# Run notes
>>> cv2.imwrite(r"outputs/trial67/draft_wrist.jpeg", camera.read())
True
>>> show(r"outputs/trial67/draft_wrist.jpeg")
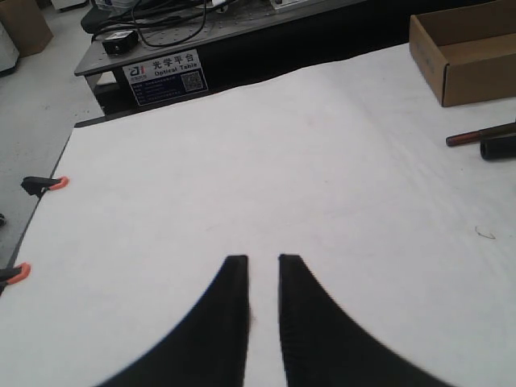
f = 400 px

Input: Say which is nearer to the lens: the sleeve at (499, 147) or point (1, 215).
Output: the sleeve at (499, 147)
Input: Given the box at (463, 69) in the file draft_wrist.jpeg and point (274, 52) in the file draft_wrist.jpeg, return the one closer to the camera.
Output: the box at (463, 69) in the file draft_wrist.jpeg
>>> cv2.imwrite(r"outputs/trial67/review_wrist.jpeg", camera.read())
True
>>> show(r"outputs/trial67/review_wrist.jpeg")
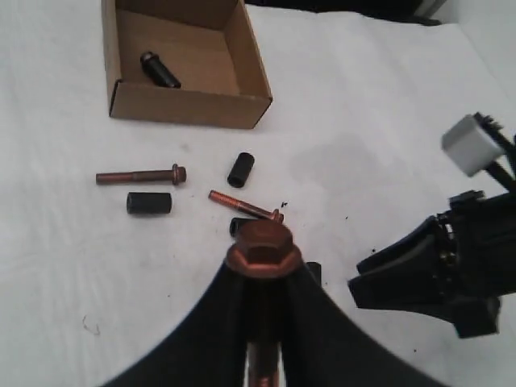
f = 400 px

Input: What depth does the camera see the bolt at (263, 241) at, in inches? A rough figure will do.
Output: 4 inches
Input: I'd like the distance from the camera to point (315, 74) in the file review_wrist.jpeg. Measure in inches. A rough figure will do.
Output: 21 inches
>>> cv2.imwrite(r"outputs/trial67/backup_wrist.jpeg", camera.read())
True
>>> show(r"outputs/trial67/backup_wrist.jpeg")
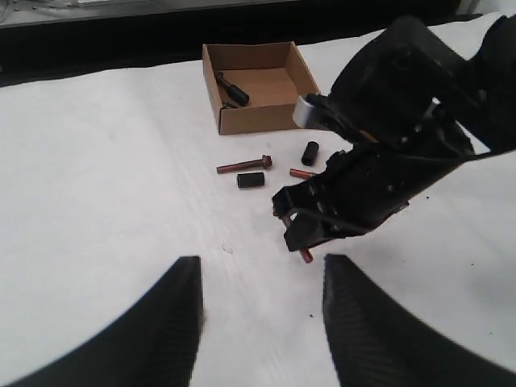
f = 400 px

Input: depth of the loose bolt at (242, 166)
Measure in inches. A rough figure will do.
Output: 20 inches
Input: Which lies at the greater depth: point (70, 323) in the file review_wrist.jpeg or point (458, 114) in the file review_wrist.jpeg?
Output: point (458, 114) in the file review_wrist.jpeg
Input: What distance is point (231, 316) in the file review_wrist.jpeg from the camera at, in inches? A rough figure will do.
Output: 3 inches
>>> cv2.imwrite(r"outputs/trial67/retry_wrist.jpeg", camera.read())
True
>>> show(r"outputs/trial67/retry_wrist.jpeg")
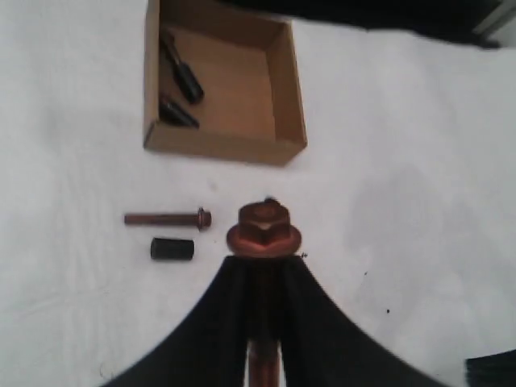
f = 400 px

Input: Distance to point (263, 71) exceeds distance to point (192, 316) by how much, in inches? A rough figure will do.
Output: 13 inches
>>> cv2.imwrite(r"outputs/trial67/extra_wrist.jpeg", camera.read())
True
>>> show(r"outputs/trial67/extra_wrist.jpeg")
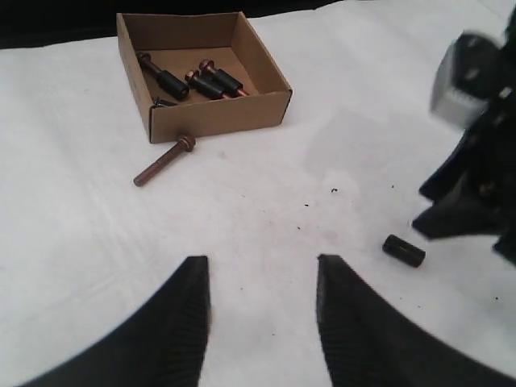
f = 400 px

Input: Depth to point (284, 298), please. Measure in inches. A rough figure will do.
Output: 13 inches
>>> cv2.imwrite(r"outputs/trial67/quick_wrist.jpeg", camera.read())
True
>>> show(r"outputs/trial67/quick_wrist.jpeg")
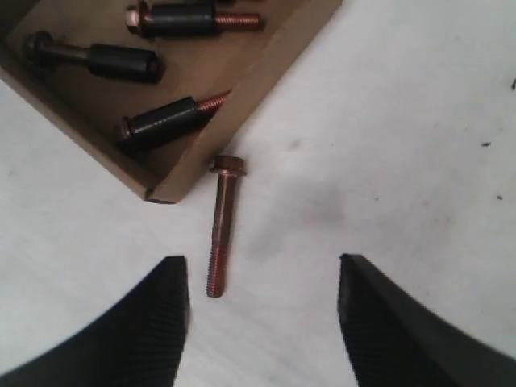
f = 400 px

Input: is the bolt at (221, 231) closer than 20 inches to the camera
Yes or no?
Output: yes
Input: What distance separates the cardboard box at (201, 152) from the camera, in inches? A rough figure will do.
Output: 8 inches
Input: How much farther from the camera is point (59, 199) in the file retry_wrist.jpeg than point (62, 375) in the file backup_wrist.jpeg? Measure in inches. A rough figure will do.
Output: 9 inches
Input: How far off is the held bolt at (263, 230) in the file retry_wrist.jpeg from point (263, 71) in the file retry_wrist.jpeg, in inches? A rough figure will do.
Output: 13 inches
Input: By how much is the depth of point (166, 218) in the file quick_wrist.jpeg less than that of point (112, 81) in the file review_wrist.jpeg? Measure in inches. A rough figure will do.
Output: 5 inches
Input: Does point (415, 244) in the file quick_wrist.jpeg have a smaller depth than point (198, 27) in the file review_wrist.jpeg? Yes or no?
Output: yes
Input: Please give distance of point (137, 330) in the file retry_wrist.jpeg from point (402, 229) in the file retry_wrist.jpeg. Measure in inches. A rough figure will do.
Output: 11 inches
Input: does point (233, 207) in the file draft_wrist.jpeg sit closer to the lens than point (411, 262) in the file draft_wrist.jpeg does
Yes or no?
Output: no
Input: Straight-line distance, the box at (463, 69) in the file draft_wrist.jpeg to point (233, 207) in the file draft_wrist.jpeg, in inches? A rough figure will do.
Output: 10 inches
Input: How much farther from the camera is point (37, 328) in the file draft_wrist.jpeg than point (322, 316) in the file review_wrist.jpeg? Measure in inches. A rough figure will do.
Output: 9 inches
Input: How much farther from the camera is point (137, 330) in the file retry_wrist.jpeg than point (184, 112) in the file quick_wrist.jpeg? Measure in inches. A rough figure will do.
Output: 3 inches
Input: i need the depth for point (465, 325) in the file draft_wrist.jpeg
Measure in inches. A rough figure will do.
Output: 10 inches
